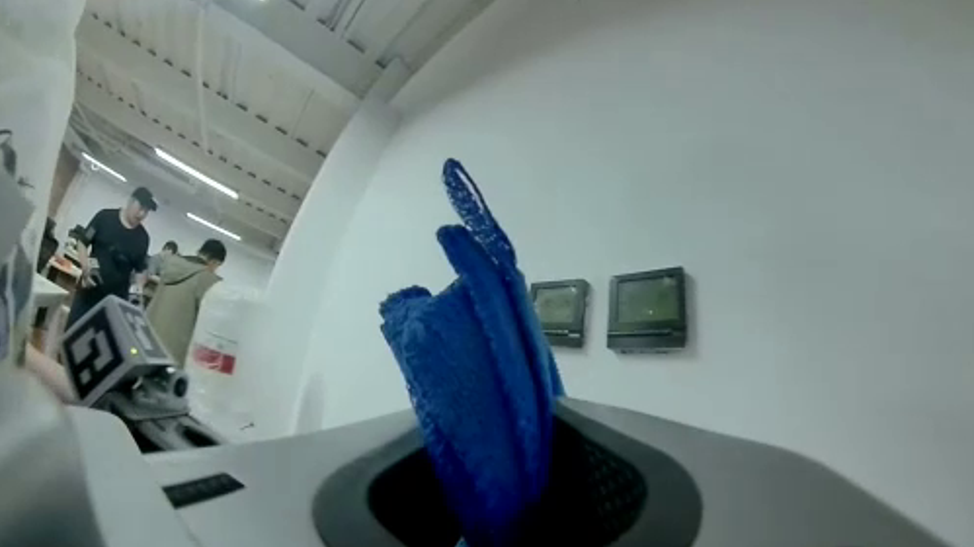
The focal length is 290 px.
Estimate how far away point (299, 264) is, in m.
1.199
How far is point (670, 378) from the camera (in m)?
0.263
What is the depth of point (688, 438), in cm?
6.5
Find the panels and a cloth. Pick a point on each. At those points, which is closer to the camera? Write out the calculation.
Panels: at (645, 307), depth ≈ 30.7 cm
Cloth: at (483, 385), depth ≈ 7.3 cm
Comparison: 7.3 < 30.7
Closer to the camera: cloth
